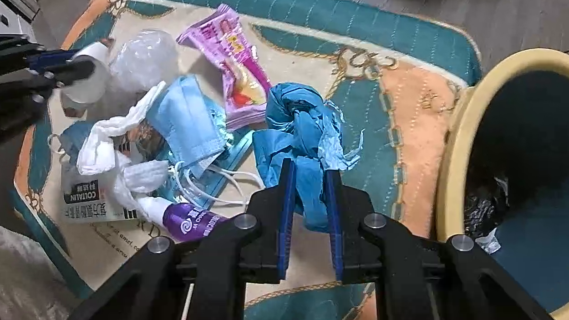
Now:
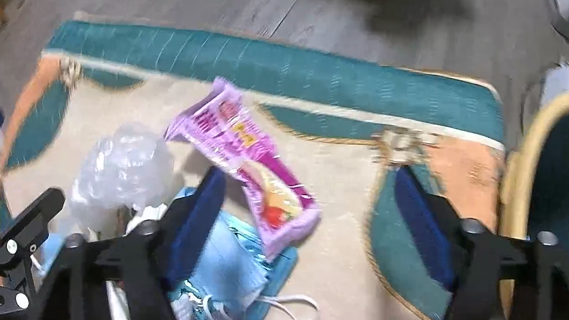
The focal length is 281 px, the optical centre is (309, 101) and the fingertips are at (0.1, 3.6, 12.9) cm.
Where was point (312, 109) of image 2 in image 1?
[289, 29]
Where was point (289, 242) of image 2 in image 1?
[249, 123]
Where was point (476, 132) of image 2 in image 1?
[436, 65]
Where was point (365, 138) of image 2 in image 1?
[328, 54]
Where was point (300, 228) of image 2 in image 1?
[260, 112]
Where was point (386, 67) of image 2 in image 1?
[365, 4]
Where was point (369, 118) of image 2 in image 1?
[335, 38]
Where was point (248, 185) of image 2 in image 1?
[226, 73]
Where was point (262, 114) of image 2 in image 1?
[253, 32]
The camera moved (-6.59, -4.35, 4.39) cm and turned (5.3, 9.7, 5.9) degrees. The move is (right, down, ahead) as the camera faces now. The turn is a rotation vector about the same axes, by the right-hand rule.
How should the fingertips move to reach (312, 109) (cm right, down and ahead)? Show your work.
Same point in image 1: (289, 29)
Lens distortion: small
Corrected for the turn = (289, 29) rotated by (-5.3, -9.7, -5.9) degrees = (235, 59)
Disparity in x = 235 - 312 = -77 px
Pixels from centre = 235 - 309 = -74 px
Depth = (focal length * move right - pixels from centre * move ahead) / disparity = (281 * (-6.59) - (-74) * 4.39) / (-77) = (-1851.79 - (-324.86)) / (-77) = -1526.93 / (-77) = 19.8 cm
Right of the camera = (x - centre x) * depth / focal length = (312 - 309) * 19.8 / 281 = 0.2 cm
Down from the camera = (y - centre y) * depth / focal length = (109 - 101) * 19.8 / 281 = 0.6 cm
Offset = (right, down, depth) - fingertips = (0.2, 0.6, 19.8) - (0.1, 3.6, 12.9) = (0.1, -3.0, 6.9) cm
Between the fingers? no
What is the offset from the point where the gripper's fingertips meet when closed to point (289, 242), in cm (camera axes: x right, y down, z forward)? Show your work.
Same point in image 1: (249, 123)
Lens distortion: significant, but it mostly cancels in the depth
Corrected for the turn = (249, 123) rotated by (-5.3, -9.7, -5.9) degrees = (200, 160)
Disparity in x = 200 - 289 = -89 px
Pixels from centre = 200 - 309 = -109 px
Depth = (focal length * move right - pixels from centre * move ahead) / disparity = (281 * (-6.59) - (-109) * 4.39) / (-89) = (-1851.79 - (-478.51)) / (-89) = -1373.28 / (-89) = 15.4 cm
Right of the camera ≈ -1.2 cm
Down from the camera ≈ 8.5 cm
Offset = (right, down, depth) - fingertips = (-1.2, 8.5, 15.4) - (0.1, 3.6, 12.9) = (-1.3, 4.9, 2.5) cm
Between the fingers? no
